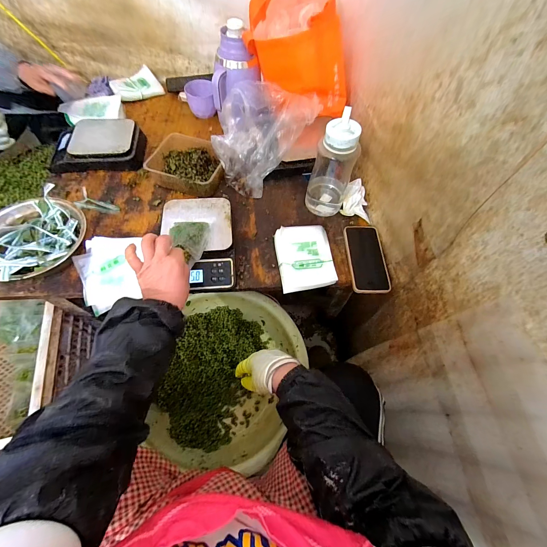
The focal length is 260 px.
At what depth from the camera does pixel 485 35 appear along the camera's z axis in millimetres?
319

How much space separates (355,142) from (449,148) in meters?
0.156

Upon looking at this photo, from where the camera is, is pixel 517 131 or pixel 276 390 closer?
pixel 517 131

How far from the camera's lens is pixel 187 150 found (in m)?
0.666

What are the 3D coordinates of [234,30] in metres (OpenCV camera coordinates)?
(-0.093, -0.581, 0.613)

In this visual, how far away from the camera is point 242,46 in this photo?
0.618m

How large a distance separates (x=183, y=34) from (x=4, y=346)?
1.012 meters

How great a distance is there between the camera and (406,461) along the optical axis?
1.655 ft

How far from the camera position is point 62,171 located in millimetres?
652

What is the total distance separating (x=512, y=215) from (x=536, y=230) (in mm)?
33

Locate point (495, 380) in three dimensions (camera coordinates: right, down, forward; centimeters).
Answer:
(27.7, 13.4, 32.1)

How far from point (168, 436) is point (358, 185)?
0.713 m

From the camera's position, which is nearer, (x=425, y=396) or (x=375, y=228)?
(x=425, y=396)

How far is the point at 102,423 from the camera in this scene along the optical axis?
10.26 inches

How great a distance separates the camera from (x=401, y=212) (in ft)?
1.676

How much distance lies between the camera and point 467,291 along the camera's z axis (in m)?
0.372

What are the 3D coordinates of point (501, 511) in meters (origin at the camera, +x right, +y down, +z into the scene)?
(0.285, 0.298, 0.322)

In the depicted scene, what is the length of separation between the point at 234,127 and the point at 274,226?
233mm

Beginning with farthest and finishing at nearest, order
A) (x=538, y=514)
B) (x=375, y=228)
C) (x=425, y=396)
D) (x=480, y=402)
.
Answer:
(x=375, y=228) > (x=425, y=396) > (x=480, y=402) > (x=538, y=514)

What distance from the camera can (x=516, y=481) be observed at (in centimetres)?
29.9

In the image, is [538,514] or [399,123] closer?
[538,514]

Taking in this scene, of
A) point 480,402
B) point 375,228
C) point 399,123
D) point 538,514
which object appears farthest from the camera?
point 375,228

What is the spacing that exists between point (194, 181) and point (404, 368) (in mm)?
599
